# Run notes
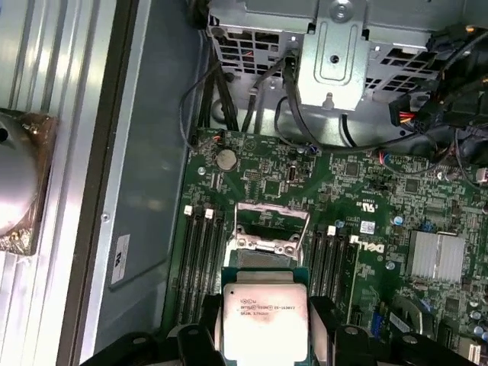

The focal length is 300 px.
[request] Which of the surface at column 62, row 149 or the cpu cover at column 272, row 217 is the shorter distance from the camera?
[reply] the cpu cover at column 272, row 217
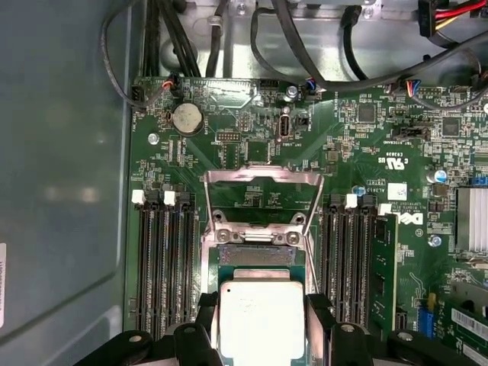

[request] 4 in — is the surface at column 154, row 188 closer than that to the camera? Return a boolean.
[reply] false
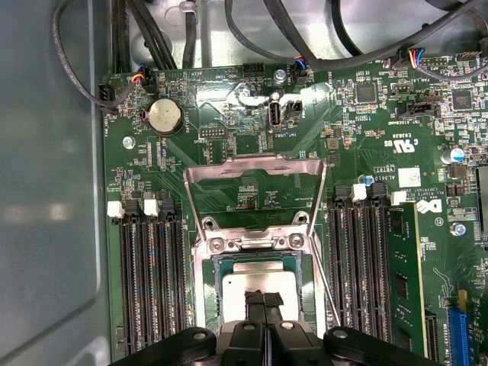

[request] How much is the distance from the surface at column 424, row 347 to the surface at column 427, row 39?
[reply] 7.3 in
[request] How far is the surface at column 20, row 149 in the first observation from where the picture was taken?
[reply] 12.4 in
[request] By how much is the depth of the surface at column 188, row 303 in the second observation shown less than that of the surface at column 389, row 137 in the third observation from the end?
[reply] 4.0 in
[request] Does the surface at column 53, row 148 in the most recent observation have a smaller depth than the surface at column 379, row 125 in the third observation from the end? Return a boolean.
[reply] true
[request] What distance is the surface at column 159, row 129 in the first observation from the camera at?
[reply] 9.0 in
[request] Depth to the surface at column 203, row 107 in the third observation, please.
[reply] 7.3 in
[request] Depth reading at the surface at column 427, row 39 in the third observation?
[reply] 7.7 in
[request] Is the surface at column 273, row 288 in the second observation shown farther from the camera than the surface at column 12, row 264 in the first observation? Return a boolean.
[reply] false
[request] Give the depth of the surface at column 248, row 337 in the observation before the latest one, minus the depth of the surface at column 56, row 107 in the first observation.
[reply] -7.8 in
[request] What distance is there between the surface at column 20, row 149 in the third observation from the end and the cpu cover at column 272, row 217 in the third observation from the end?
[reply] 10.8 in
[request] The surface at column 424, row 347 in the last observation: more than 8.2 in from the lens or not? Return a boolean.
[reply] false
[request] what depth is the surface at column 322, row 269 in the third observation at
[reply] 6.6 in
